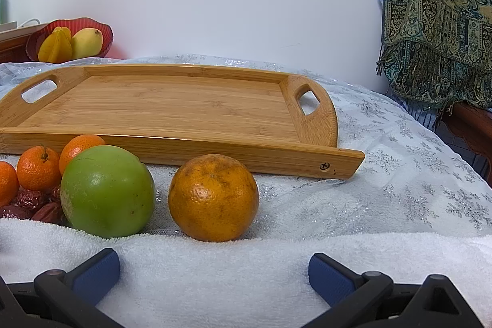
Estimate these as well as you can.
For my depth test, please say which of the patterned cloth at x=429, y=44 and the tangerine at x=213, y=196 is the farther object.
patterned cloth

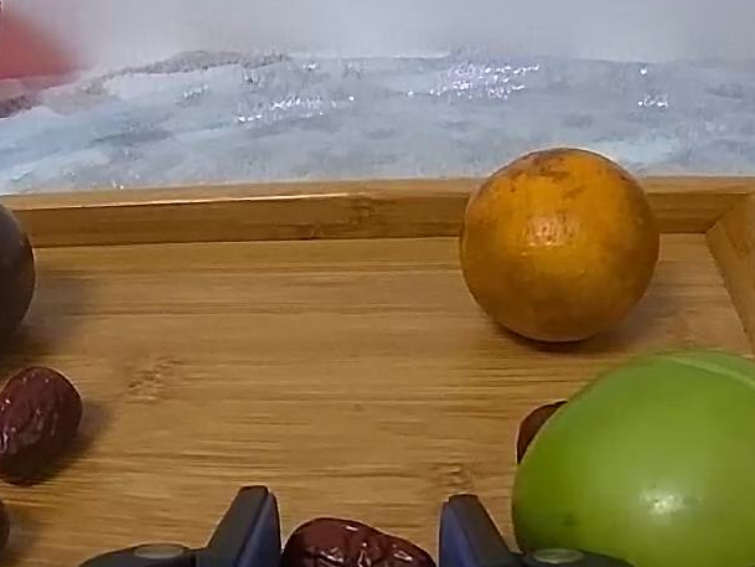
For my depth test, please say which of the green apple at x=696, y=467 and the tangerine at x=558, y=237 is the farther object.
tangerine

